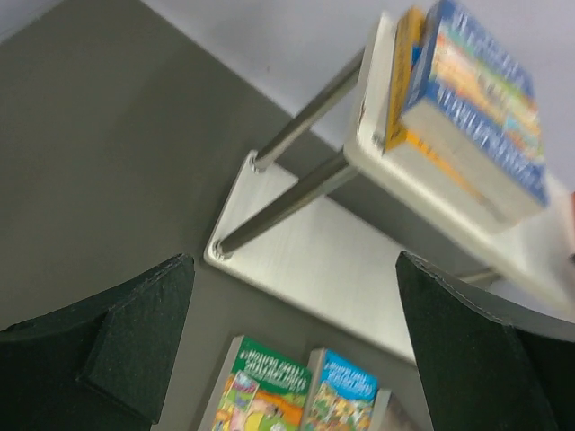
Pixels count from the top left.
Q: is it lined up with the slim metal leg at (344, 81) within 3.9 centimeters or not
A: No.
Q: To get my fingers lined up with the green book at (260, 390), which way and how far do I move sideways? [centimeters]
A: Left: 4.4 centimeters.
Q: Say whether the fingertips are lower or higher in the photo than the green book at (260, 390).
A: Higher.
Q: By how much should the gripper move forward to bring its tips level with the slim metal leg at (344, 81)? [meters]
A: 0.293 meters.
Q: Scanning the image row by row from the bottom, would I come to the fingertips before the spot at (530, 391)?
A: No.
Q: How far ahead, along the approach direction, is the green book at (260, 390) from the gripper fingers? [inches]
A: 1.7 inches.
